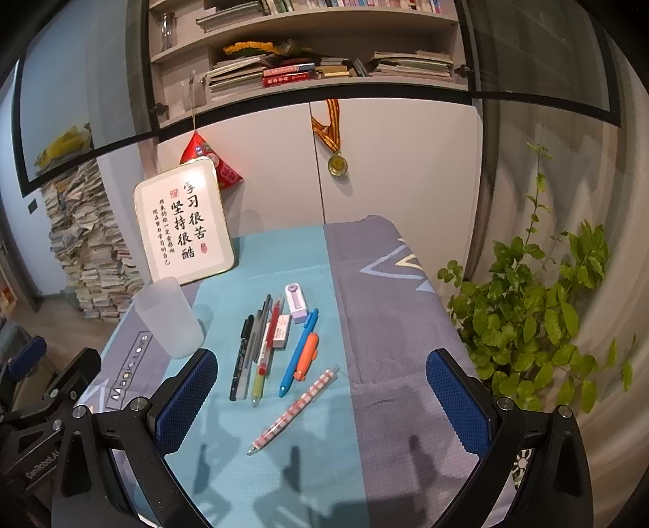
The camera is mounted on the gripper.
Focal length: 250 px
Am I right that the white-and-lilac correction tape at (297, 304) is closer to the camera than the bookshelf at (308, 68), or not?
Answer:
yes
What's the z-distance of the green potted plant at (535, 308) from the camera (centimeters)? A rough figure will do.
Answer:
42cm
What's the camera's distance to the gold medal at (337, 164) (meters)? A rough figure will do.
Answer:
0.66m
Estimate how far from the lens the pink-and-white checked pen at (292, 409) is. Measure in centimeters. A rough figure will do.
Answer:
23cm
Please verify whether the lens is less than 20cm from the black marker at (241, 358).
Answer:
no
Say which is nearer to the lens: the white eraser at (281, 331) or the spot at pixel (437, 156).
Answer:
the white eraser at (281, 331)
